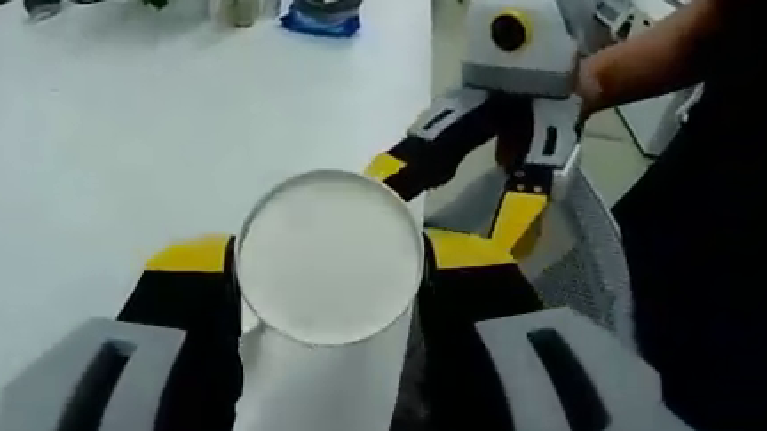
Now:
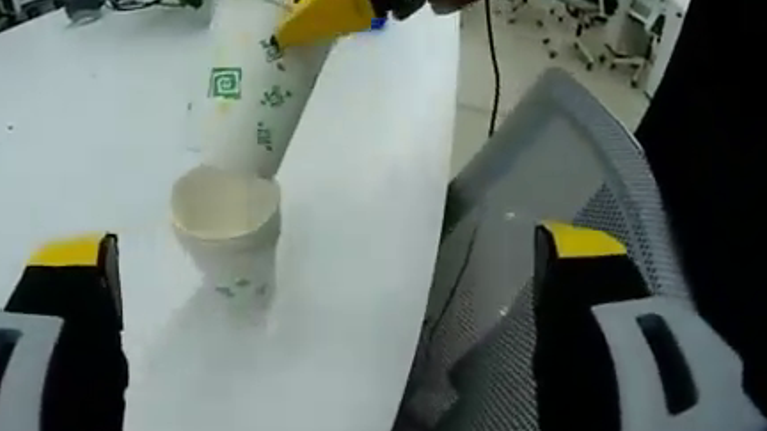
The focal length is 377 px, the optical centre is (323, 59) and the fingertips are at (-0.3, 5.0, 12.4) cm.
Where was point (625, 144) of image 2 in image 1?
[603, 223]
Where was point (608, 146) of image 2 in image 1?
[587, 224]
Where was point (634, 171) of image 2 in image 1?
[606, 242]
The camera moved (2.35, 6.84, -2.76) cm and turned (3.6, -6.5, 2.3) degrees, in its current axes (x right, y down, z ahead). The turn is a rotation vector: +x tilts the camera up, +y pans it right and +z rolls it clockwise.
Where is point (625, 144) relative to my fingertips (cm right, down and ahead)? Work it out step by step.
Same point in image 1: (603, 223)
Lens distortion: too large to triangulate
Estimated depth ≈ 19.8 cm
Right of the camera ≈ 21.5 cm
Down from the camera ≈ 6.1 cm
Offset = (right, down, depth) - fingertips = (21.5, 6.1, 19.8) - (-0.3, 5.0, 12.4) = (21.8, 1.1, 7.4) cm
If I closed now, would that point be between the fingertips? no
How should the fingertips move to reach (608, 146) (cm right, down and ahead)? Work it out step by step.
Same point in image 1: (587, 224)
Lens distortion: too large to triangulate
Estimated depth ≈ 21.5 cm
Right of the camera ≈ 21.1 cm
Down from the camera ≈ 6.5 cm
Offset = (right, down, depth) - fingertips = (21.1, 6.5, 21.5) - (-0.3, 5.0, 12.4) = (21.4, 1.5, 9.1) cm
If I closed now, would that point be between the fingertips? no
